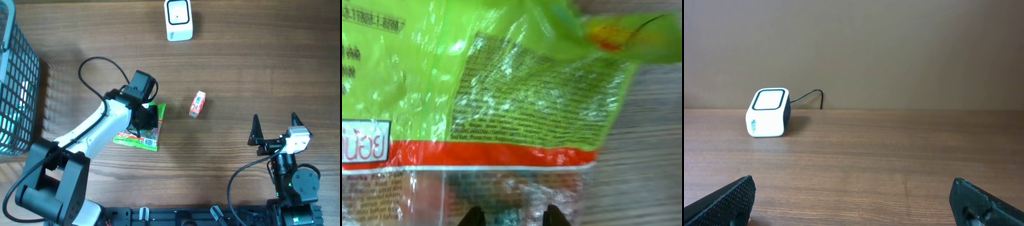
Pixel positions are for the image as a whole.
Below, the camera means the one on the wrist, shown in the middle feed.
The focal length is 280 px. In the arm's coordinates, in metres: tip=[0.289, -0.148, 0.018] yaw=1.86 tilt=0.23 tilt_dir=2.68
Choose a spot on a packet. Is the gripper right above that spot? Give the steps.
Packet: at (498, 81)
Where the gripper would land: (503, 181)
Gap right in the picture: about -0.001 m
Gap up in the picture: about 0.044 m
Picture right, in the arm's axes = (cos(yaw), sin(yaw)) = (cos(1.86), sin(1.86)) = (-0.285, 0.958)
Picture up, in the arm's axes = (-sin(yaw), cos(yaw)) = (-0.958, -0.285)
Move = gap right * picture right + gap up * picture up = -0.001 * (-0.285, 0.958) + 0.044 * (-0.958, -0.285) = (-0.042, -0.013) m
Goal = tip + move = (0.289, -0.148) + (-0.042, -0.013) = (0.247, -0.161) m
Distance to move = sqrt((-0.042)^2 + (-0.013)^2) = 0.044 m
Lined up (within 0.02 m)? 0.044 >= 0.02, so no
